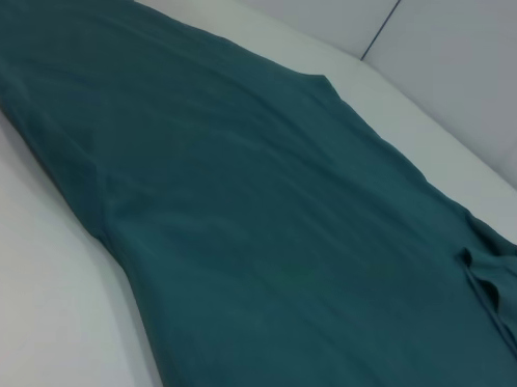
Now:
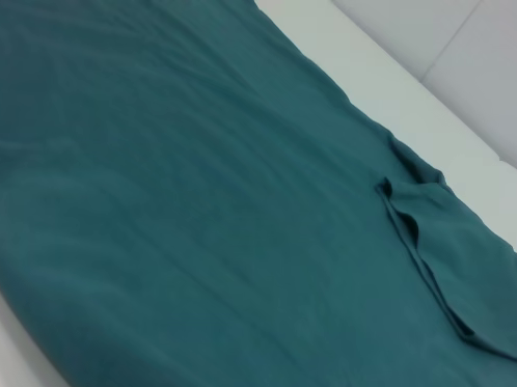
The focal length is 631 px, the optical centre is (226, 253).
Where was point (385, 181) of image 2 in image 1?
[465, 251]
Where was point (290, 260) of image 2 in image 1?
[378, 306]
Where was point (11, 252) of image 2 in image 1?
[154, 268]
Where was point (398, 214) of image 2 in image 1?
[478, 281]
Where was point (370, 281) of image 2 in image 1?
[453, 334]
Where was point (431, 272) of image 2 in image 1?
[511, 334]
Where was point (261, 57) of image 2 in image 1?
[345, 138]
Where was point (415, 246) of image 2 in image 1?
[496, 310]
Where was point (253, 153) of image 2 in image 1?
[342, 215]
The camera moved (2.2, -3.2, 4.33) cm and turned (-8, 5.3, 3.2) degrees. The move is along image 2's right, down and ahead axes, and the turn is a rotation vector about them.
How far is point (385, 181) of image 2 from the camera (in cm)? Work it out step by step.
In image 1: (465, 251)
Lens distortion: small
With the camera's turn undone = (465, 251) rotated by (8, -5.3, -3.2) degrees = (400, 152)
Disparity in y = 152 − 181 = -29 px
Pixels from centre = 152 − 253 = -101 px
Depth = (focal length × move down − pixels from centre × move ahead) ÷ disparity = (631 × (-3.2) − (-101) × 4.33) ÷ (-29) = (-2019.2 − (-437.33)) ÷ (-29) = -1581.87 ÷ (-29) = 54.5 cm
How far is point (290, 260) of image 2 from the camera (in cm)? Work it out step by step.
In image 1: (378, 306)
Lens distortion: small
With the camera's turn undone = (378, 306) rotated by (8, -5.3, -3.2) degrees = (317, 211)
Disparity in y = 211 − 260 = -49 px
Pixels from centre = 211 − 253 = -42 px
Depth = (focal length × move down − pixels from centre × move ahead) ÷ disparity = (631 × (-3.2) − (-42) × 4.33) ÷ (-49) = (-2019.2 − (-181.86)) ÷ (-49) = -1837.34 ÷ (-49) = 37.5 cm
